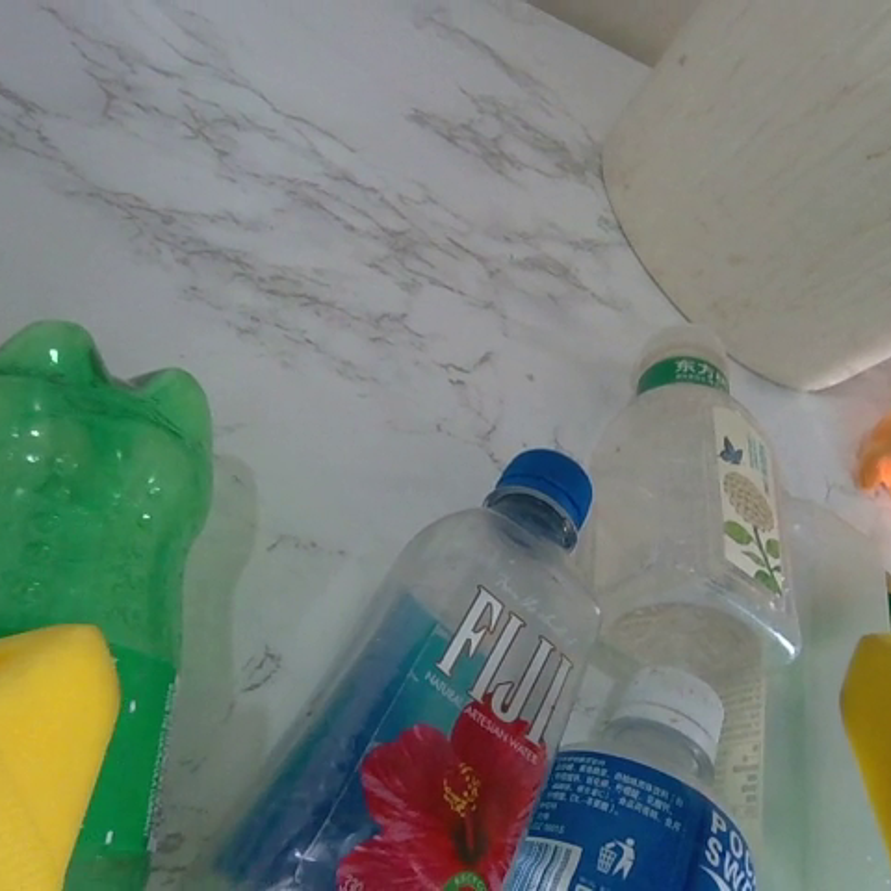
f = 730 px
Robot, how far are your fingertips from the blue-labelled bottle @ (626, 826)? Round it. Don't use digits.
Ten centimetres.
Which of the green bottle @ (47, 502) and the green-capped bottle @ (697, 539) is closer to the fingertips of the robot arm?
The green bottle.
